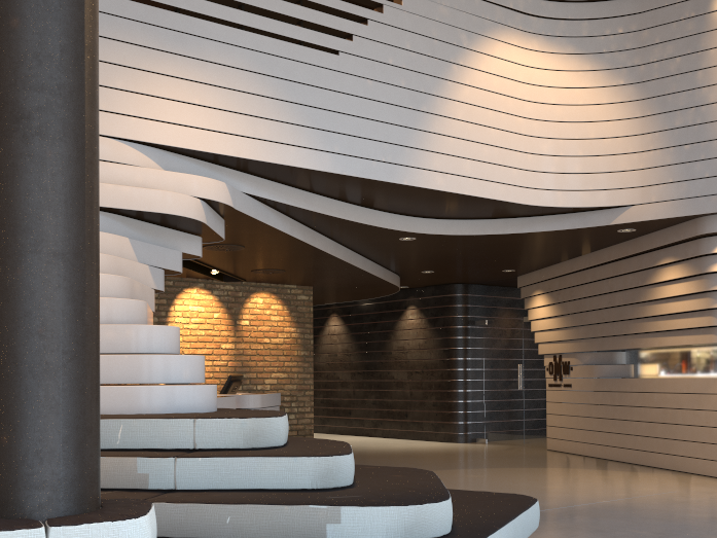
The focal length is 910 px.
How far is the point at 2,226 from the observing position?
2.59 m

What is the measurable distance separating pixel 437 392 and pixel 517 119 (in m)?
6.97

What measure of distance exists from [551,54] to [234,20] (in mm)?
3914

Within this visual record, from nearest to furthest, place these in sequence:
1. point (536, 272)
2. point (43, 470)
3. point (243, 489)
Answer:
point (43, 470) < point (243, 489) < point (536, 272)

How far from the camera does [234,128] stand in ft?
24.1

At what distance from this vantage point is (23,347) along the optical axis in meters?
2.54

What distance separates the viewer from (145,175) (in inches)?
268

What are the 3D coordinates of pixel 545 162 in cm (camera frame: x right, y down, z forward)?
(194, -110, 978)

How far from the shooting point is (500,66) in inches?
375

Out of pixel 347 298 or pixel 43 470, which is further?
pixel 347 298

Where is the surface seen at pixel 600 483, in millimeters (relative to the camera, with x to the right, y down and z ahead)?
(2485, 2215, 9347)

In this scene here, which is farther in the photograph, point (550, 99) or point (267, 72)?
point (550, 99)

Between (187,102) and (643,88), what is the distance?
5062 mm

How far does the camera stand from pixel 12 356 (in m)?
2.54

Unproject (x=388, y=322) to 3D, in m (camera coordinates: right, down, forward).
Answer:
(0.54, 0.99, 16.67)

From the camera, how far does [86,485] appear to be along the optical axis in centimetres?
261

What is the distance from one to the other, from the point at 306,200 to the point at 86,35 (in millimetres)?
5878

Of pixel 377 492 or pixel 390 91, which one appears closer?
pixel 377 492

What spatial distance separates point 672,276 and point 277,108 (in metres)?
5.10

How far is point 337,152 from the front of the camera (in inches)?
316

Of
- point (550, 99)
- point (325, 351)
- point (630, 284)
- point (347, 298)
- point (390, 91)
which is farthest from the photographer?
point (325, 351)

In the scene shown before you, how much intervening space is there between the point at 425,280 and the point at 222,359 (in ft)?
12.8

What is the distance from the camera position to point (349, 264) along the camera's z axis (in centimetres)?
1144
